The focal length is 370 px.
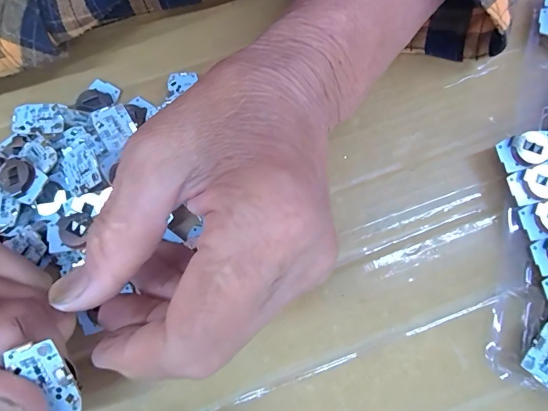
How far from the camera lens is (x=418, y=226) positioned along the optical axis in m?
0.196

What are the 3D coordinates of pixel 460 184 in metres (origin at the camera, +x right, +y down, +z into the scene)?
(0.104, -0.012, 0.200)

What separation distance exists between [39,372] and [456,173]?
21.1 centimetres

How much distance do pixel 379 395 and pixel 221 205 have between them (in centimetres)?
14.3

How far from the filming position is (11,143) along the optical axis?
20.9 centimetres

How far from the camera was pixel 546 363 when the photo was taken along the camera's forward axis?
0.169m

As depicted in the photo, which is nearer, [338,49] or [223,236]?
[223,236]

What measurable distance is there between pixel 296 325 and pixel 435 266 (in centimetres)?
8.0

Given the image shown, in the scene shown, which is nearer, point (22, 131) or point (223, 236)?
point (223, 236)

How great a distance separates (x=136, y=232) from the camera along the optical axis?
123mm

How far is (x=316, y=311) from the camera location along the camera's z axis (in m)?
0.191

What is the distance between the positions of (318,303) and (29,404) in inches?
4.90

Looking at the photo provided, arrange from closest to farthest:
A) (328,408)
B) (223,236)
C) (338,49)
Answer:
(223,236) < (338,49) < (328,408)

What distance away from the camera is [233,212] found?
0.322ft

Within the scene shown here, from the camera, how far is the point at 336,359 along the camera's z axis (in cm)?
18.7

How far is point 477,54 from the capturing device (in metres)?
0.207

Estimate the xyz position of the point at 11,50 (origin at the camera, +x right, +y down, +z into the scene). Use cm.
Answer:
(-13.1, -7.8, 18.9)

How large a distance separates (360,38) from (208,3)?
11.6cm

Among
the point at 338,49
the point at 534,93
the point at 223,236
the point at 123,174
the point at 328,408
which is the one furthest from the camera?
the point at 534,93

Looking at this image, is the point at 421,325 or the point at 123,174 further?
the point at 421,325

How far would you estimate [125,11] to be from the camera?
8.62 inches

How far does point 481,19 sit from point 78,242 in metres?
0.251

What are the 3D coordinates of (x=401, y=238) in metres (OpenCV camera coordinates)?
(0.070, 0.018, 0.197)
